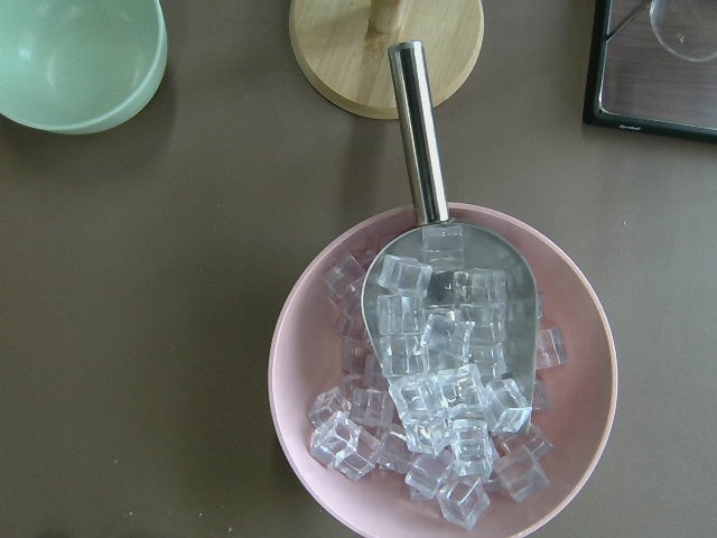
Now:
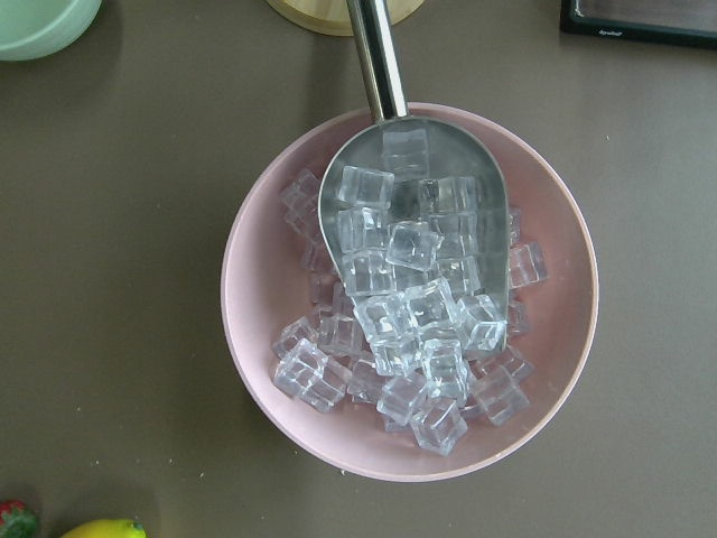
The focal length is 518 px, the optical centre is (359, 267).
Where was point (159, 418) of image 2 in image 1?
[192, 473]
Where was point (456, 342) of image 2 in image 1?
[483, 423]
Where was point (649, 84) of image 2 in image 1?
[664, 175]
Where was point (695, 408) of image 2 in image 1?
[702, 484]
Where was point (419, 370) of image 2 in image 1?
[448, 448]
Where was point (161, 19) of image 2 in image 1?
[213, 97]
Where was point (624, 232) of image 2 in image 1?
[638, 313]
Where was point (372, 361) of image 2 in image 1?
[402, 434]
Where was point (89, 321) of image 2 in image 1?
[130, 376]
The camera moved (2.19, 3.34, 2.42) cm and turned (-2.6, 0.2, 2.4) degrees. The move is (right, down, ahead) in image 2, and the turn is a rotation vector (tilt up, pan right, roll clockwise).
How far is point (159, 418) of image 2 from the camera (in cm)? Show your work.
In image 1: (192, 473)
Lens distortion: small
Corrected for the turn = (192, 473) rotated by (2.6, -0.2, -2.4) degrees = (201, 453)
Shift in x = 201 − 159 = 42 px
Pixels from centre = 201 − 359 = -158 px
Depth = (focal length × move right − pixels from centre × move ahead) / shift = (518 × 2.19 − (-158) × 2.42) / 42 = (1134.42 − (-382.36)) / 42 = 1516.78 / 42 = 36.1 cm
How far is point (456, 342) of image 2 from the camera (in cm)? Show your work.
In image 1: (483, 423)
Lens distortion: small
Corrected for the turn = (483, 423) rotated by (2.6, -0.2, -2.4) degrees = (485, 392)
Shift in y = 392 − 342 = 50 px
Pixels from centre = 392 − 267 = 125 px
Depth = (focal length × move down − pixels from centre × move ahead) / shift = (518 × 3.34 − 125 × 2.42) / 50 = (1730.12 − 302.5) / 50 = 1427.62 / 50 = 28.6 cm
